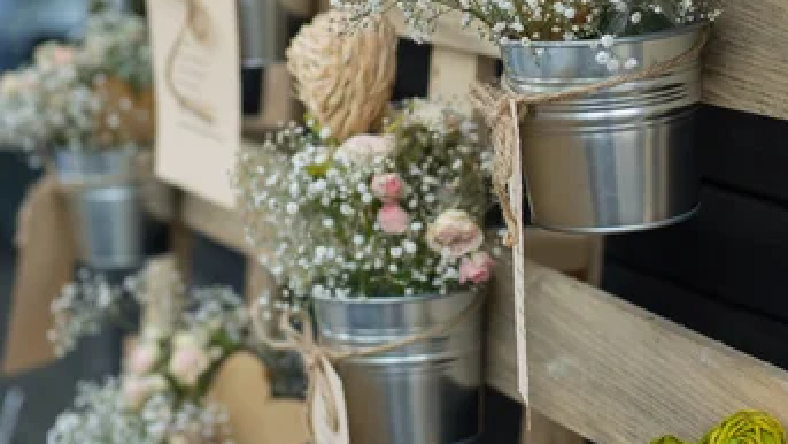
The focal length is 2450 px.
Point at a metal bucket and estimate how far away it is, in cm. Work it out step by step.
Position in the image: (609, 134)
Endpoints: (609, 231), (616, 42)
Size in the image = √((616 − 609)² + (231 − 42)²) = 189 px
Real size ≈ 10.2 cm
Distance from the camera = focal length × real size / size in the image = 2450 × 10.2 / 189 = 132.2 cm
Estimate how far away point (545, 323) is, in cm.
147.4
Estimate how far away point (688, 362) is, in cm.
137.6
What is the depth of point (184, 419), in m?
1.75
